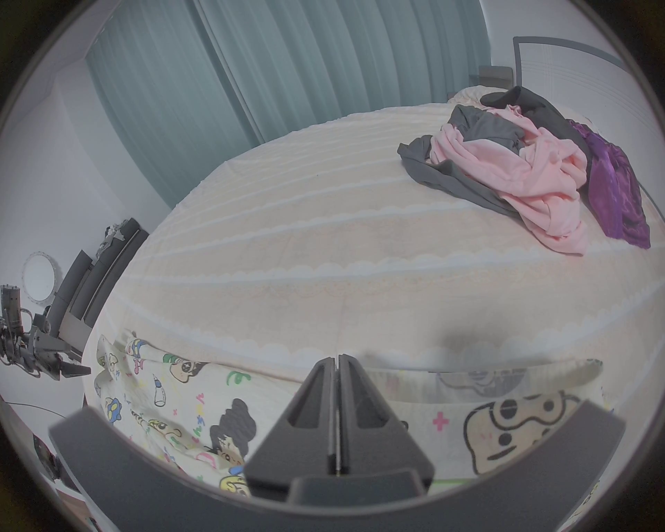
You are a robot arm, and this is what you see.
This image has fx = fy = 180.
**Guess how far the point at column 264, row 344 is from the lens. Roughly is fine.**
13 centimeters from the camera.

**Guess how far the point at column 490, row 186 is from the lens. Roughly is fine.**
14 centimeters from the camera.

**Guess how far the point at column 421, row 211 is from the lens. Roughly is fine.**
18 centimeters from the camera.

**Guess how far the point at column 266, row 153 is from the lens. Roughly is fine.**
66 centimeters from the camera.

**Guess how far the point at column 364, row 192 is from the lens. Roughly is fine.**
23 centimeters from the camera.

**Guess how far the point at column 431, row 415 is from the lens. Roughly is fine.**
7 centimeters from the camera.

